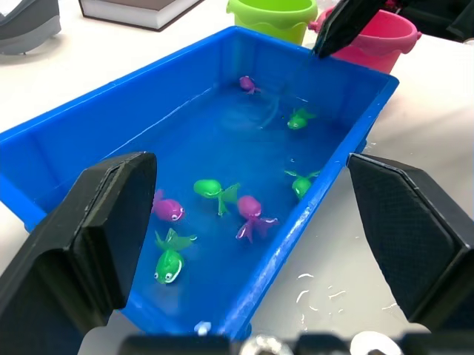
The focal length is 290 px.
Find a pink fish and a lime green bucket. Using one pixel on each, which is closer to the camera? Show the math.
Pink fish: pixel (249, 206), depth ≈ 22.3 cm
Lime green bucket: pixel (280, 18), depth ≈ 34.6 cm
Depths: 22.3 < 34.6
Closer: pink fish
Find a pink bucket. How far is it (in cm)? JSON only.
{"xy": [382, 44], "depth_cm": 30.8}
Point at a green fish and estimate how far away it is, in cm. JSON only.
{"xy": [170, 264], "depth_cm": 19.1}
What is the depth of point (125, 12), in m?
0.524
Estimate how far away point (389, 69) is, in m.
0.344
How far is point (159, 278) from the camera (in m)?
0.188
